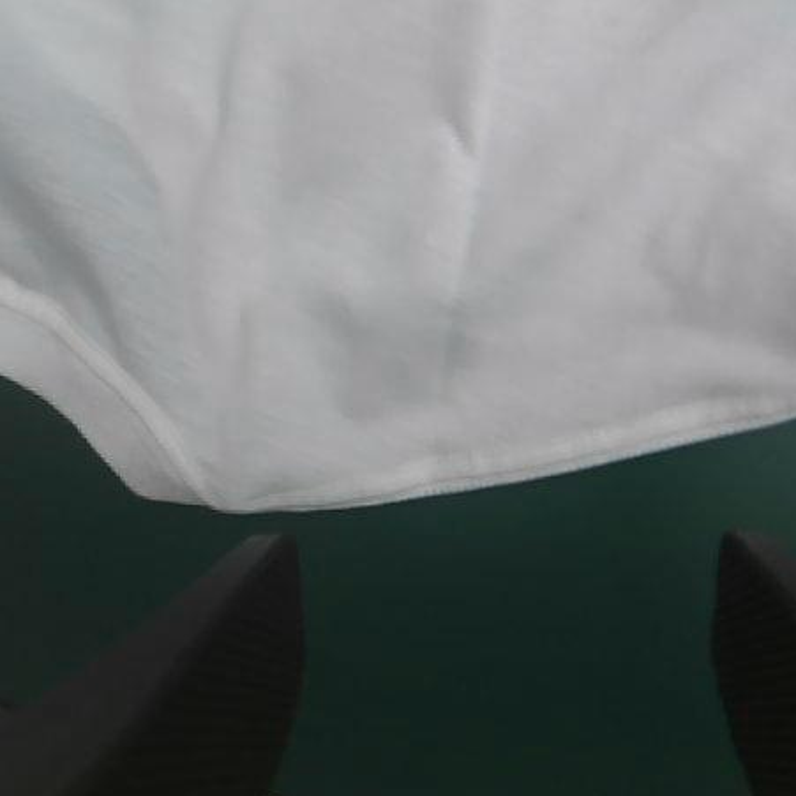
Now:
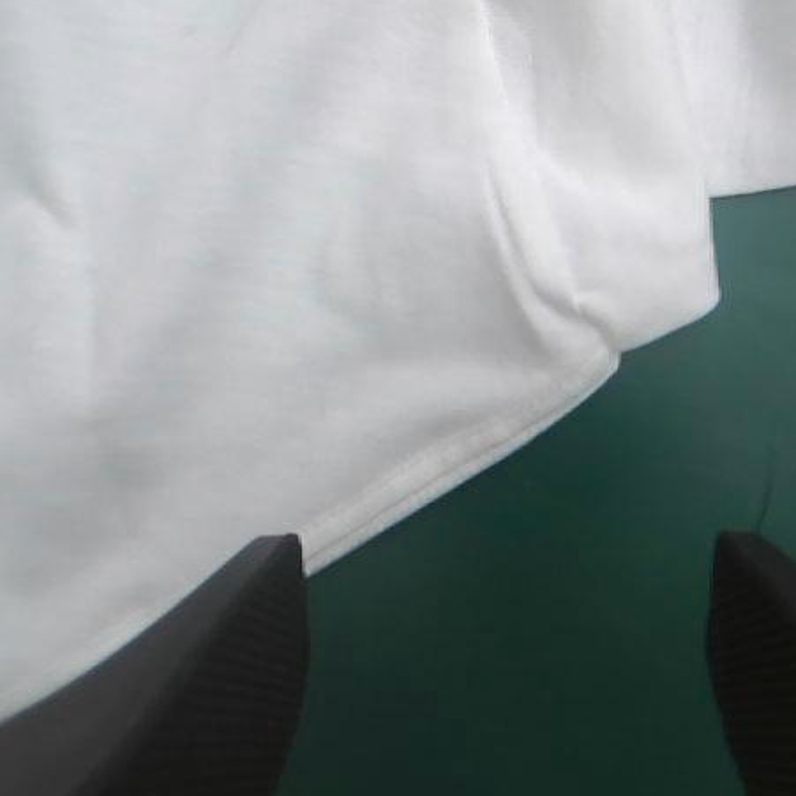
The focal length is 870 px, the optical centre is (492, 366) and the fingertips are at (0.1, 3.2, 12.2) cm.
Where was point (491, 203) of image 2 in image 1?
out of view
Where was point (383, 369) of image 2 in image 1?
[682, 331]
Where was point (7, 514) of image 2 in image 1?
[365, 359]
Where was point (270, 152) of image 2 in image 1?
[648, 137]
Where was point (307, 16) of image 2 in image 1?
[715, 34]
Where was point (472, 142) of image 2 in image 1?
out of view
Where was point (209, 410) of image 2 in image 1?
[534, 324]
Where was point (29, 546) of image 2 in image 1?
[372, 386]
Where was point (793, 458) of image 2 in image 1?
out of view
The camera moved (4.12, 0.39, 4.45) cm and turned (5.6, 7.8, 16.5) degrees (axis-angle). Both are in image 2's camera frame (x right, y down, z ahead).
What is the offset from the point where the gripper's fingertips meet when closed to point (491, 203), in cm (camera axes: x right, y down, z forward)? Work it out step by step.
Match in image 1: out of view, so can't triangulate
Depth ≈ 18.8 cm
Right of the camera = (x - centre x) * depth / focal length = (491 - 492) * 18.8 / 870 = 0.0 cm
Down from the camera = (y - centre y) * depth / focal length = (203 - 366) * 18.8 / 870 = -3.5 cm
From the fingertips = (right, down, depth) - fingertips = (0.0, -3.5, 18.8) - (0.1, 3.2, 12.2) = (-0.1, -6.7, 6.6) cm
Would closing now pinch that exact spot? no
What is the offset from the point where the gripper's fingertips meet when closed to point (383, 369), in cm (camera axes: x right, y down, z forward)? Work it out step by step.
Match in image 1: (682, 331)
Lens distortion: small
Without the rotation = (682, 331) rotated by (-5.6, -7.8, -16.5) degrees = (557, 380)
Parallax in x = 557 - 383 = 174 px
Pixels from centre = 557 - 492 = 65 px
Depth = (focal length * move right - pixels from centre * move ahead) / parallax = (870 * 4.12 - 65 * 4.45) / 174 = (3584.4 - 289.25) / 174 = 3295.15 / 174 = 18.9 cm
Right of the camera = (x - centre x) * depth / focal length = (383 - 492) * 18.9 / 870 = -2.4 cm
Down from the camera = (y - centre y) * depth / focal length = (369 - 366) * 18.9 / 870 = 0.1 cm
From the fingertips = (right, down, depth) - fingertips = (-2.4, 0.1, 18.9) - (0.1, 3.2, 12.2) = (-2.5, -3.1, 6.7) cm
Would closing now pinch that exact spot? no
